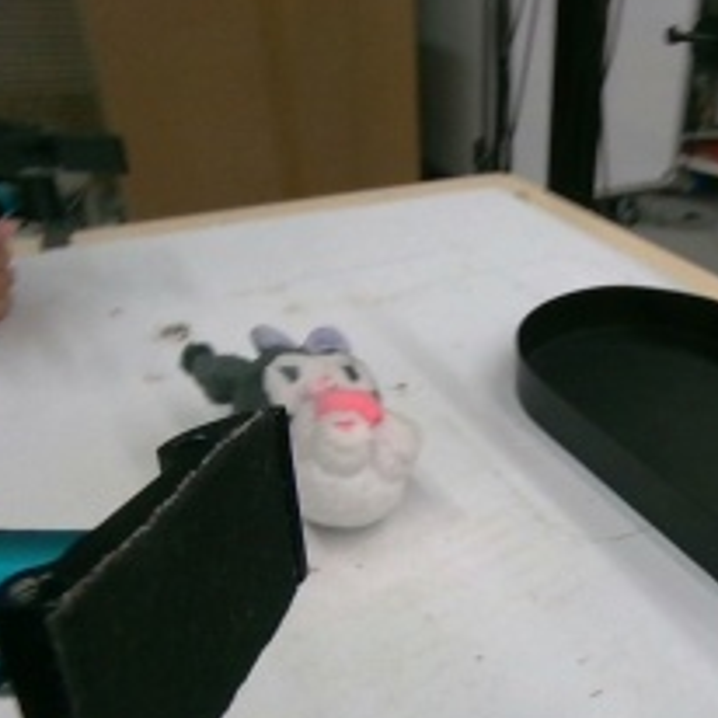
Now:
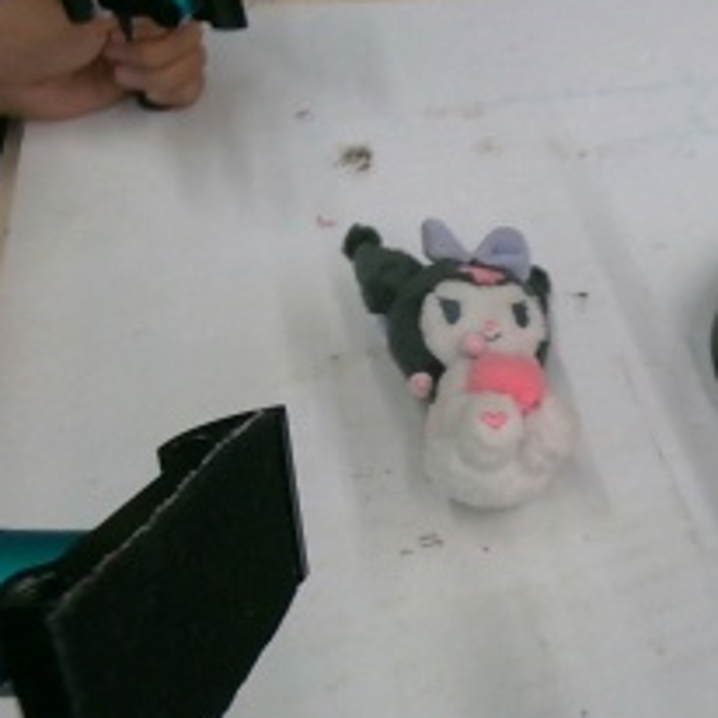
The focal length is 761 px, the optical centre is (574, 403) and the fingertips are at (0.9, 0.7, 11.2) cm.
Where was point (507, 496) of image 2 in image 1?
[368, 501]
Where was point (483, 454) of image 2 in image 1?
[340, 456]
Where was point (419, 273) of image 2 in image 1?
[254, 364]
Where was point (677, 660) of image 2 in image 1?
[550, 601]
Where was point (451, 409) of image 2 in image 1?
[304, 437]
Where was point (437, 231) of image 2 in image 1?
[266, 332]
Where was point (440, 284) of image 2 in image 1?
[277, 357]
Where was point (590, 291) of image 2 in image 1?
[408, 381]
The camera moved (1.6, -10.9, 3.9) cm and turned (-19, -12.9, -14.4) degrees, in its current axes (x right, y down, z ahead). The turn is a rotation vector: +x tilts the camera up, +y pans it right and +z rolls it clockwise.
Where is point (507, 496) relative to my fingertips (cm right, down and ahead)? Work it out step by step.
Same point in image 1: (368, 501)
Lens distortion: small
Without the rotation = (368, 501) rotated by (19, 12.9, 14.4) degrees = (556, 216)
Shift in y = 216 − 496 = -280 px
Pixels from centre = 216 − 403 = -187 px
Depth = (focal length × move down − pixels from centre × move ahead) ÷ shift = (761 × (-10.9) − (-187) × 3.9) ÷ (-280) = (-8294.9 − (-729.3)) ÷ (-280) = -7565.6 ÷ (-280) = 27.0 cm
Right of the camera = (x − centre x) × depth ÷ focal length = (507 − 574) × 27.0 ÷ 761 = -2.4 cm
Down from the camera = (y − centre y) × depth ÷ focal length = (496 − 403) × 27.0 ÷ 761 = 3.3 cm
Offset = (right, down, depth) − fingertips = (-2.4, 3.3, 27.0) − (0.9, 0.7, 11.2) = (-3.3, 2.6, 15.8) cm
Is that point where the fingertips would close? no
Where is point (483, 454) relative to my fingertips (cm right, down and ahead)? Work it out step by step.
Same point in image 1: (340, 456)
Lens distortion: small
Without the rotation = (340, 456) rotated by (19, 12.9, 14.4) degrees = (538, 164)
Shift in y = 164 − 454 = -290 px
Pixels from centre = 164 − 403 = -239 px
Depth = (focal length × move down − pixels from centre × move ahead) ÷ shift = (761 × (-10.9) − (-239) × 3.9) ÷ (-290) = (-8294.9 − (-932.1)) ÷ (-290) = -7362.8 ÷ (-290) = 25.4 cm
Right of the camera = (x − centre x) × depth ÷ focal length = (483 − 574) × 25.4 ÷ 761 = -3.0 cm
Down from the camera = (y − centre y) × depth ÷ focal length = (454 − 403) × 25.4 ÷ 761 = 1.7 cm
Offset = (right, down, depth) − fingertips = (-3.0, 1.7, 25.4) − (0.9, 0.7, 11.2) = (-3.9, 1.0, 14.2) cm
Is that point where the fingertips would close? no
